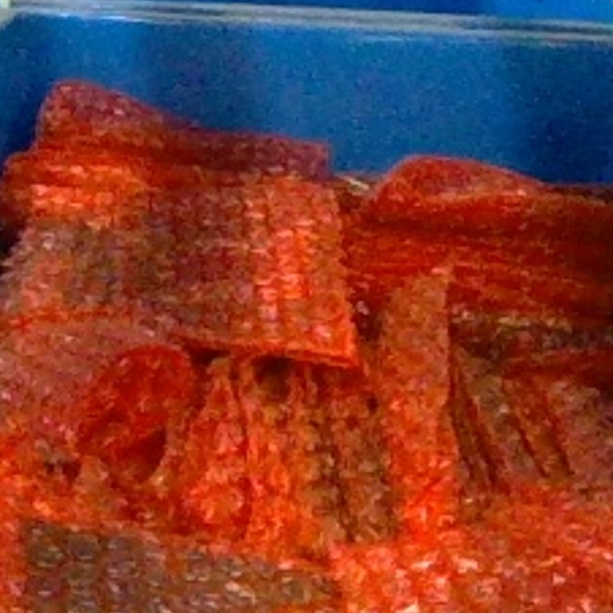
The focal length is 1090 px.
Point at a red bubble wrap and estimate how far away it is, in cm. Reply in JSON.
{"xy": [218, 269], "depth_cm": 43.8}
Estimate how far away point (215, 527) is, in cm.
31.0
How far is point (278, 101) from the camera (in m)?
0.564
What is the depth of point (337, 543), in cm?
32.6
